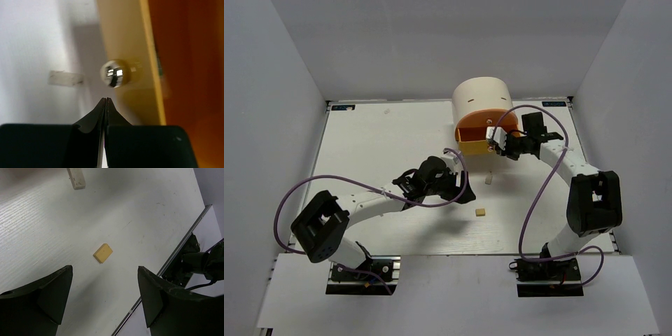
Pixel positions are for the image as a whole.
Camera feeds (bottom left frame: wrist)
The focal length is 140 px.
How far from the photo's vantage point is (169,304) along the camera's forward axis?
0.231 feet

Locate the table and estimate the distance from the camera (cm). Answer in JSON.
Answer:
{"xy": [42, 231], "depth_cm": 20.8}

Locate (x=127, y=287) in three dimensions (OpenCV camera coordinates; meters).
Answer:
(0.041, 0.076, 0.304)

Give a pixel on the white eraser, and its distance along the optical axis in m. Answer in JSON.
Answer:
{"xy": [76, 178], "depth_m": 0.224}

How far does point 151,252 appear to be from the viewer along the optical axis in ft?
1.13

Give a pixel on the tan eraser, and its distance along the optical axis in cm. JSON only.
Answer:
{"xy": [102, 253], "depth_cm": 25.3}

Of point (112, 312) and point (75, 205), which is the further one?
point (112, 312)

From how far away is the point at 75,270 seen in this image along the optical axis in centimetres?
23.8

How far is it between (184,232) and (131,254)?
232 millimetres

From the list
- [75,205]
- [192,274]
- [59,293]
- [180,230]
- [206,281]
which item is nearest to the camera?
[59,293]

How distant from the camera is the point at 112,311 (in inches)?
11.16

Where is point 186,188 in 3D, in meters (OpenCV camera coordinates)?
(0.244, -0.205, 0.429)

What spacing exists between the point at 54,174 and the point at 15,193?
0.217ft

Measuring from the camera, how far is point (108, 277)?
275 millimetres

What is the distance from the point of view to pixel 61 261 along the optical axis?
8.85 inches

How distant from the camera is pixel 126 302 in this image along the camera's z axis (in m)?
0.30

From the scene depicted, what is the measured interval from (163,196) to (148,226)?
10.6 cm

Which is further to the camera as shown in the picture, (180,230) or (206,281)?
(206,281)

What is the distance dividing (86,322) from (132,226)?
21.7 centimetres

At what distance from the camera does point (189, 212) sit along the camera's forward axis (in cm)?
44.0
